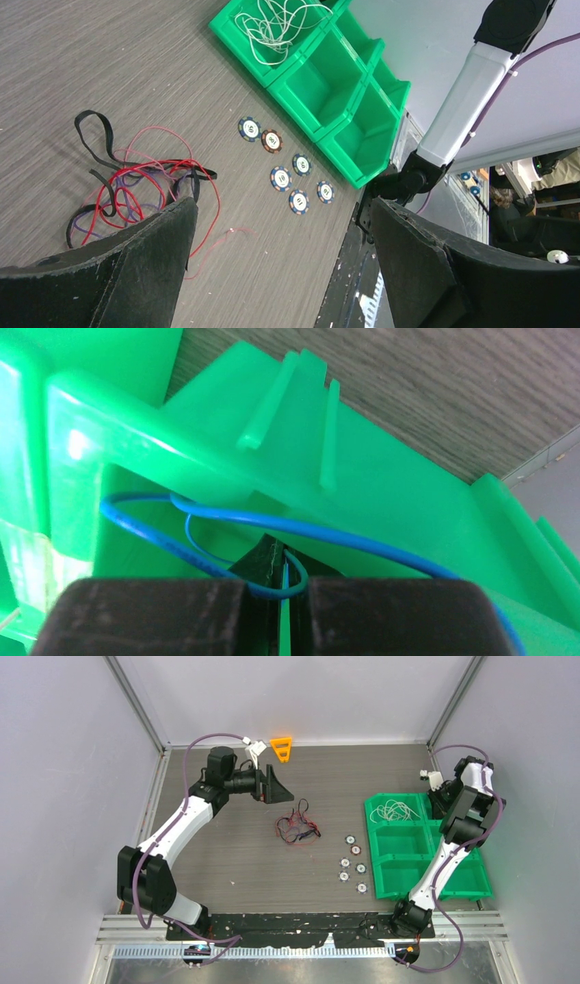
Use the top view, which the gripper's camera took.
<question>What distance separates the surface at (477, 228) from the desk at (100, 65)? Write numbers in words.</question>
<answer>one hundred four centimetres</answer>
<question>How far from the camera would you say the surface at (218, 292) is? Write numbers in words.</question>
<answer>thirty-seven centimetres</answer>
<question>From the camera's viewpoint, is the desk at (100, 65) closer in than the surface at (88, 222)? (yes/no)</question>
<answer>no</answer>
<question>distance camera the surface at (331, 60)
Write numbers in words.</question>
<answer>fifty-eight centimetres</answer>
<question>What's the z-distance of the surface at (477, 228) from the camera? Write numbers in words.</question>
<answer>ninety-four centimetres</answer>
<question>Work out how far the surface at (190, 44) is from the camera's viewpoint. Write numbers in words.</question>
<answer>forty-four centimetres</answer>
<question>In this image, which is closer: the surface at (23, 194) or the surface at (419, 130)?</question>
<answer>the surface at (23, 194)</answer>
